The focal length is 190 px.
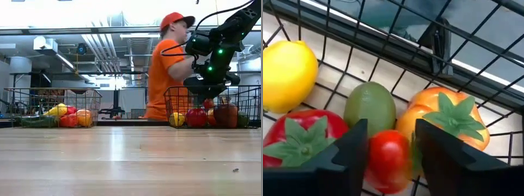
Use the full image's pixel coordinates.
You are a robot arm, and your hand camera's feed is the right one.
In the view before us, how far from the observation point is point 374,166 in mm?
102

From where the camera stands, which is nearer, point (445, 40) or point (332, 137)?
point (332, 137)

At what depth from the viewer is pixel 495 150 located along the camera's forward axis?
0.743 ft

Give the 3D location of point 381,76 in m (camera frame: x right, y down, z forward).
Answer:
(-0.015, -0.025, 0.218)

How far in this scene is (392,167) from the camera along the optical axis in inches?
3.94

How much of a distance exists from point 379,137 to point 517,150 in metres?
0.205

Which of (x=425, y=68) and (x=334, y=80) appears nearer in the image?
(x=334, y=80)

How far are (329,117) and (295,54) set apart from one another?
0.063m

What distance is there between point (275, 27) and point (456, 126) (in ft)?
0.713

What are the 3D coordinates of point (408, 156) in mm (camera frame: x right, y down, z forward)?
(8, 32, 104)

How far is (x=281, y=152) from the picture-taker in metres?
0.105

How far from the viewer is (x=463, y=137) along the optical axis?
0.502 feet

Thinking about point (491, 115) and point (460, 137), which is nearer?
point (460, 137)

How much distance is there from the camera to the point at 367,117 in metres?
0.152

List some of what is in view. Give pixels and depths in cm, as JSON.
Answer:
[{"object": "yellow lemon", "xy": [281, 75], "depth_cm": 14.1}, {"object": "small round red toy fruit", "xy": [388, 159], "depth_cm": 10.0}]

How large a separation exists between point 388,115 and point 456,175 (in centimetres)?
10.0

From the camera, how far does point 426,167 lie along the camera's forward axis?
0.297ft

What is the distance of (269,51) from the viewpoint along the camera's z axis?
0.144 metres
